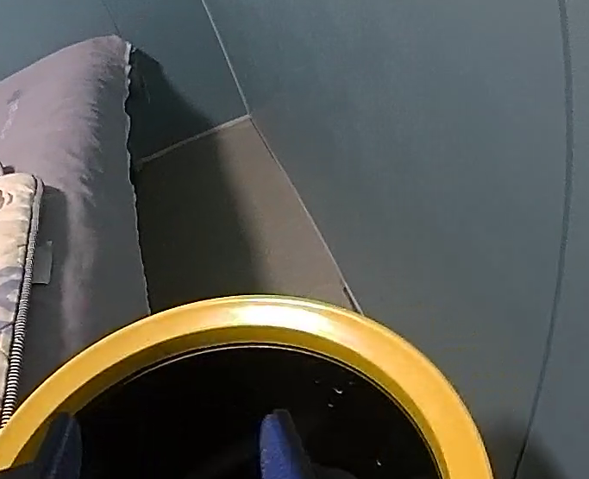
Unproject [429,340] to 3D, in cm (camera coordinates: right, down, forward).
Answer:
(15.2, 10.6, 56.6)

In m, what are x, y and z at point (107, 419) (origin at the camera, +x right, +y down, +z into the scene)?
(-0.110, 0.109, 0.293)

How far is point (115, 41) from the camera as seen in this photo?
4.567 ft

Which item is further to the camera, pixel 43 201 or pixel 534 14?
pixel 43 201

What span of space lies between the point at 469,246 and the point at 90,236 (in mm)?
448

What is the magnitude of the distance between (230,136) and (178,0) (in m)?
0.46

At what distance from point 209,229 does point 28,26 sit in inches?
33.10

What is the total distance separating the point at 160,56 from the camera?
5.070ft

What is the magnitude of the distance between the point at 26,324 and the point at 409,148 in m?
0.37

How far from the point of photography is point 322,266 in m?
1.11

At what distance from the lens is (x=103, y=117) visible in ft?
3.19

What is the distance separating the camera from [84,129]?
2.835ft

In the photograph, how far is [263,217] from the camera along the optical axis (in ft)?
4.27

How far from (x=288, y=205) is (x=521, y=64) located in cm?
109.1

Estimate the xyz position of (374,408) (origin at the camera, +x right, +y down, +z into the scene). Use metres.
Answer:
(0.045, 0.088, 0.271)

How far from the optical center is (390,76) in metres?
0.39

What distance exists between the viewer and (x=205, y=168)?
1.56 m

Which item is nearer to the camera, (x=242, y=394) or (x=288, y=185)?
(x=242, y=394)

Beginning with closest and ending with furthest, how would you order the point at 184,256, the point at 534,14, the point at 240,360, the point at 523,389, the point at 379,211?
the point at 534,14 < the point at 240,360 < the point at 523,389 < the point at 379,211 < the point at 184,256

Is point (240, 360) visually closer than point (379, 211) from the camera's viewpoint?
Yes

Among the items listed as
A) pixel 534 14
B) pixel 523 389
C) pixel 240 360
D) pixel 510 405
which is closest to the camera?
pixel 534 14

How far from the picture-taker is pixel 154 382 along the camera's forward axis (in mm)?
300

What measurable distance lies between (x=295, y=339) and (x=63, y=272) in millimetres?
348
